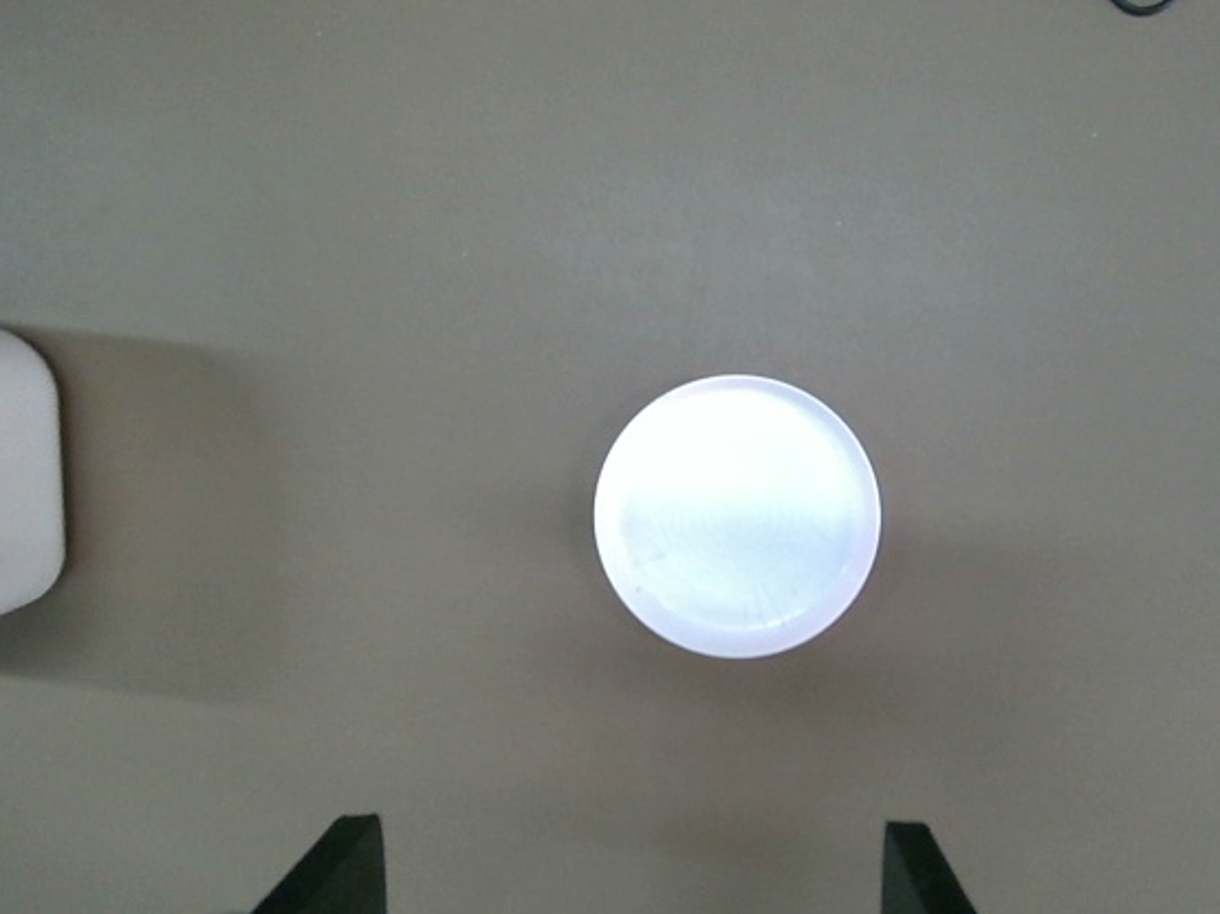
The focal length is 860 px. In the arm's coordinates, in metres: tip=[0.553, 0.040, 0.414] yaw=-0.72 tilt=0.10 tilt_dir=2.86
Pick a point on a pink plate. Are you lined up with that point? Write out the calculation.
Pink plate: at (738, 514)
Spot straight below the gripper: (728, 526)
Offset right in the image ≈ 0.007 m
Offset up in the image ≈ 0.009 m
Image right, in the arm's axes = (cos(yaw), sin(yaw)) = (cos(-0.72), sin(-0.72)) = (0.752, -0.659)
Image up, in the arm's axes = (-sin(yaw), cos(yaw)) = (0.659, 0.752)
Move = offset right × image right + offset up × image up = 0.007 × (0.752, -0.659) + 0.009 × (0.659, 0.752) = (0.011, 0.002) m
Goal = tip + move = (0.553, 0.040) + (0.011, 0.002) = (0.564, 0.042) m
Distance to move = √(0.011² + 0.002²) = 0.011 m
Lined up (within 0.02 m)? 0.011 < 0.02, so yes
